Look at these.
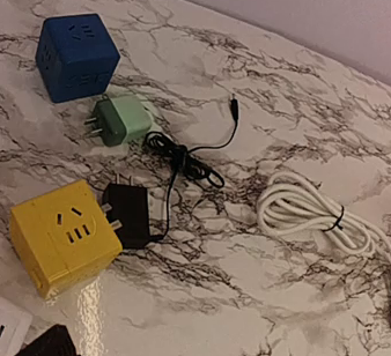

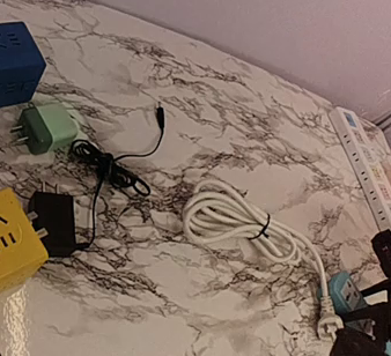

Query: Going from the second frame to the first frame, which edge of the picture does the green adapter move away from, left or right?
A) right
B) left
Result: B
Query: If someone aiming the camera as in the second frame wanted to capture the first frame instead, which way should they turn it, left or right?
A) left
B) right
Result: A
